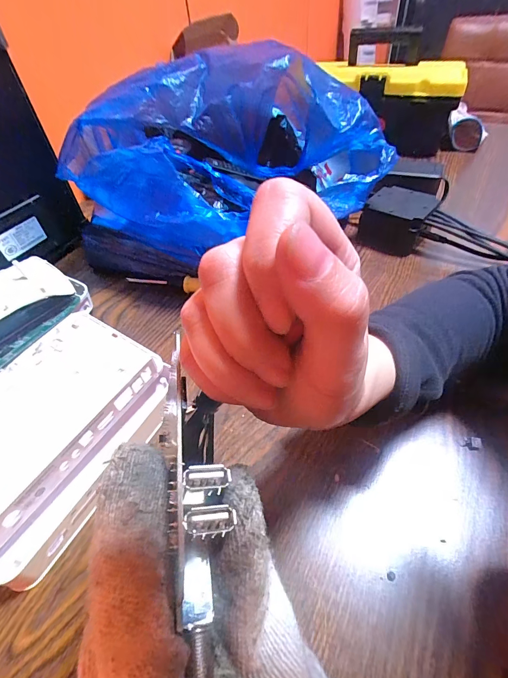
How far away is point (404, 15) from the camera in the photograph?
841 mm

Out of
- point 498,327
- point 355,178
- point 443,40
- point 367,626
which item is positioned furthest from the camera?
point 443,40

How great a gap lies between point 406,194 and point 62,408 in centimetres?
46.4

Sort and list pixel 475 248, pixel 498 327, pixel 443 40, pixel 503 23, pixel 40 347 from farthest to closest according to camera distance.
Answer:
pixel 443 40 → pixel 503 23 → pixel 475 248 → pixel 40 347 → pixel 498 327

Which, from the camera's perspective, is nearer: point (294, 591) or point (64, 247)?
point (294, 591)

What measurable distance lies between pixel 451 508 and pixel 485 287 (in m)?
0.16

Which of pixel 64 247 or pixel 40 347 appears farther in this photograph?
pixel 64 247

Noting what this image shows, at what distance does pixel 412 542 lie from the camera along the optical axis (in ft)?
0.72

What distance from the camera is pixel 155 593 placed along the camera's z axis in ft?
0.30

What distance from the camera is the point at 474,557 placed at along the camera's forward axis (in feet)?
0.70

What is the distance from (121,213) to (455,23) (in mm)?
884

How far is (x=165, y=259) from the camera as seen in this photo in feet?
1.32

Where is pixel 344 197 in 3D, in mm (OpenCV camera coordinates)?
(99, -155, 367)

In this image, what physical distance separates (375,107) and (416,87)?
0.200ft

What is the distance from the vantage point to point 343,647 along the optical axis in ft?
0.62

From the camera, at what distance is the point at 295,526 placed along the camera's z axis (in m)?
0.23

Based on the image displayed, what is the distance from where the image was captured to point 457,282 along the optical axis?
9.76 inches

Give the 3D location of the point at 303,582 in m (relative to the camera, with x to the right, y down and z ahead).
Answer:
(0.031, 0.152, 0.209)

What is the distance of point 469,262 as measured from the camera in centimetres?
40.1

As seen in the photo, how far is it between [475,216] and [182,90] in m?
0.43

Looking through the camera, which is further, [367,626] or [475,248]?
[475,248]

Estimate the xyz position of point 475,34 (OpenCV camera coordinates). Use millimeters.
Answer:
(497, -683, 751)
